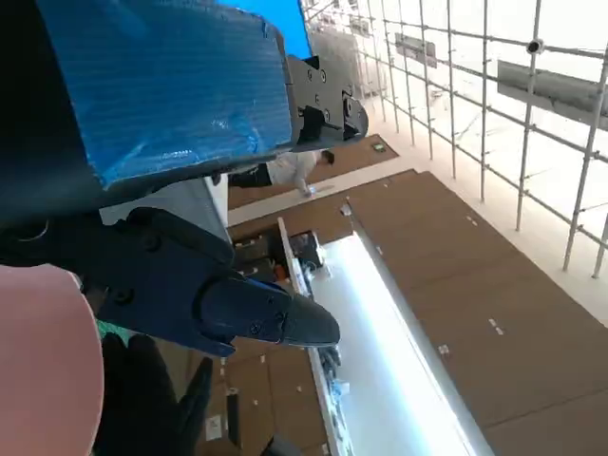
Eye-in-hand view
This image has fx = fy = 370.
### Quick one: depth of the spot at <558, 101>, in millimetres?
2914 millimetres

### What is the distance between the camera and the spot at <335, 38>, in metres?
5.753 metres

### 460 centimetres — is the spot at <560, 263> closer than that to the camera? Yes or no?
Yes

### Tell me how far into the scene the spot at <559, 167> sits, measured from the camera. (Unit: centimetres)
299.7 centimetres

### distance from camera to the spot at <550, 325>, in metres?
2.177 metres

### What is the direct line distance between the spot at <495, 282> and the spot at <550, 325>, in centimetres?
42.6 centimetres

